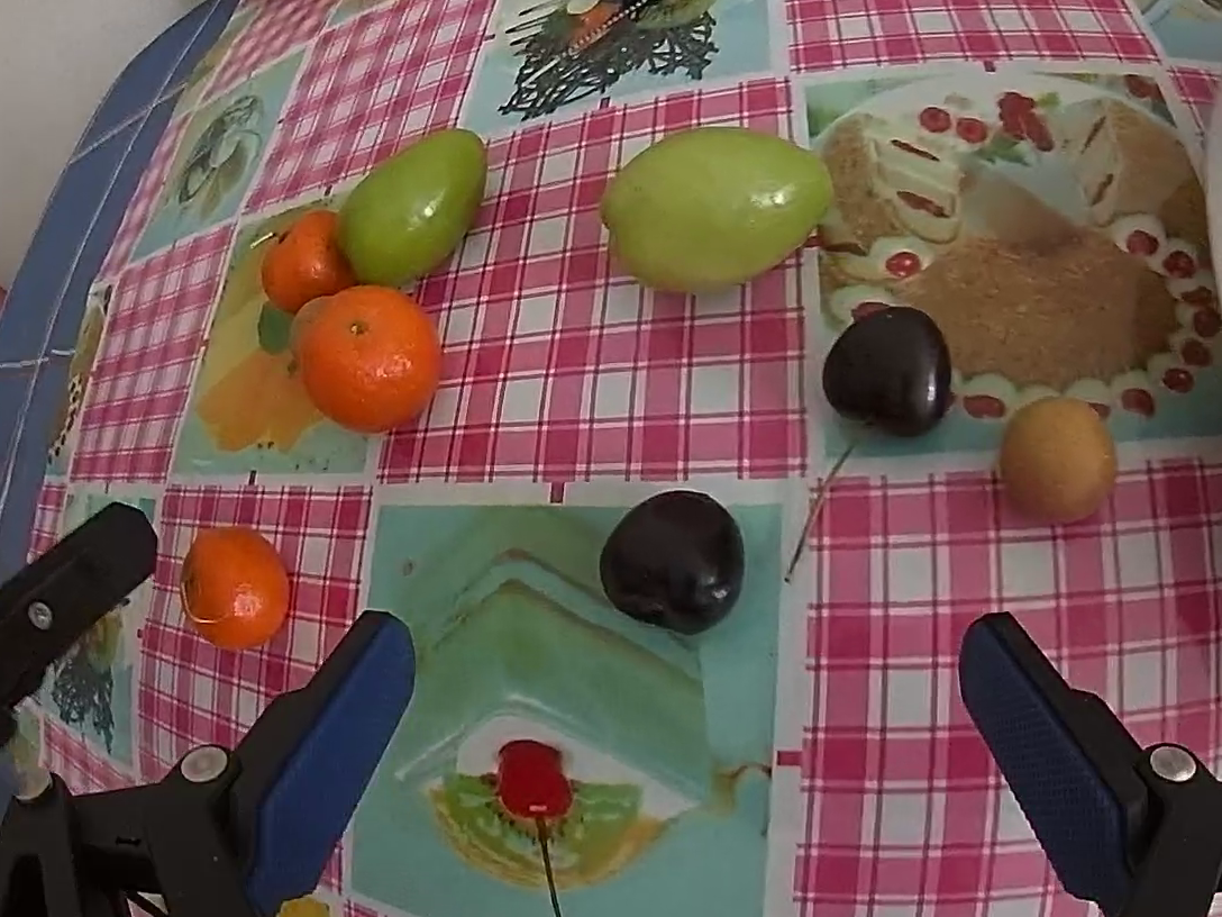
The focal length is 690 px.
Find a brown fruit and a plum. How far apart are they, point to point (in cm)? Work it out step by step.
Brown fruit: at (1057, 459), depth ≈ 11.9 cm
Plum: at (672, 562), depth ≈ 13.5 cm
Offset in the image plane ≈ 7.7 cm
Depth offset = 13.5 − 11.9 = 1.6 cm
Straight-line distance = √(offset in the image plane² + depth offset²) = √(7.7² + 1.6²) = 7.9 cm
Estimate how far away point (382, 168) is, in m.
0.189
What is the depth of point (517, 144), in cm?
21.9
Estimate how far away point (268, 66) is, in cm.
31.3
